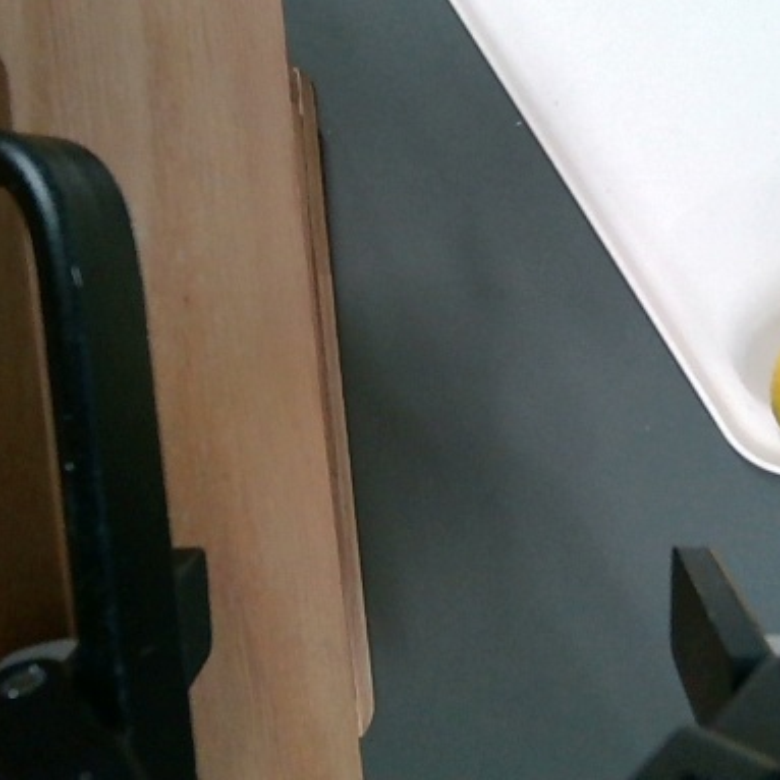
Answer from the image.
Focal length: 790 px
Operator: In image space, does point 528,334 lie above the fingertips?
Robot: Yes.
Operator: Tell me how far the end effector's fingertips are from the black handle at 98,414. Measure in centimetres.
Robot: About 7.6 centimetres from the black handle at 98,414.
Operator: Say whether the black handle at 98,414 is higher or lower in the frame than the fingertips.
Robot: In the frame, the black handle at 98,414 appears higher than the fingertips.
